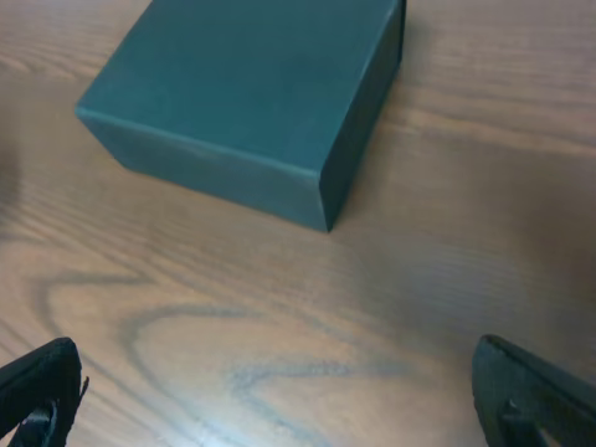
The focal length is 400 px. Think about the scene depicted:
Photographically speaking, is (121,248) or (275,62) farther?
(121,248)

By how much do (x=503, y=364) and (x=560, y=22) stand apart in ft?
1.256

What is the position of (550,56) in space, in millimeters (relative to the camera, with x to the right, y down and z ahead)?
(208, -138, 344)

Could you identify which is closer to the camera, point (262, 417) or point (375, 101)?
point (262, 417)

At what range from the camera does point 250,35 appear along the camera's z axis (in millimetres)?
292

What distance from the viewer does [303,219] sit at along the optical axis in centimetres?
29.6

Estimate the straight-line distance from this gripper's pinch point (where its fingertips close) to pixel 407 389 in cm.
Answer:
18.9

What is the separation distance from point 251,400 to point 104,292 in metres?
0.147

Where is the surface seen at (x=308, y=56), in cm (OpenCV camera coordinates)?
(0.7, -11.4, 27.4)

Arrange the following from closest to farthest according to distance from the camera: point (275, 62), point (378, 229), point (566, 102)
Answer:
point (275, 62) < point (378, 229) < point (566, 102)

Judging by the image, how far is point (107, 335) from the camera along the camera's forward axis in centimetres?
29.7

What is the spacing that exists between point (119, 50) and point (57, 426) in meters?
0.306

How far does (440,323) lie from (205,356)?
16.1 cm

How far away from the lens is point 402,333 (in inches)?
10.60

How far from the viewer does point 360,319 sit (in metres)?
0.276

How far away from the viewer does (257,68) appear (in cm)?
27.7

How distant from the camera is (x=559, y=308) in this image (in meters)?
0.262

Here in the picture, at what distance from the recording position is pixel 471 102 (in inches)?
13.28

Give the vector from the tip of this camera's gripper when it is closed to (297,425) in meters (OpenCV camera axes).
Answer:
(0.006, 0.093, 0.160)

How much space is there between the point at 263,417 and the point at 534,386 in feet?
0.707

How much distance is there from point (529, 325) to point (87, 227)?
0.345 meters

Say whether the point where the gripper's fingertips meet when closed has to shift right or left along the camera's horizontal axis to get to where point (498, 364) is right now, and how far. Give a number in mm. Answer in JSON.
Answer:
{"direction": "right", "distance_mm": 49}

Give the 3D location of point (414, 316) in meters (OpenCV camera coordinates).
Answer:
(0.076, 0.061, 0.273)

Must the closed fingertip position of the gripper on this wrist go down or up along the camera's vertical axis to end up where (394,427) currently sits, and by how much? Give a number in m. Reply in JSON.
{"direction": "down", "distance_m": 0.089}

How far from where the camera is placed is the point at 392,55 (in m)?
0.326

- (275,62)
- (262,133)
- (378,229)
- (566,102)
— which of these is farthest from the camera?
(566,102)

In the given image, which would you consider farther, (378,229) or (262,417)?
(378,229)
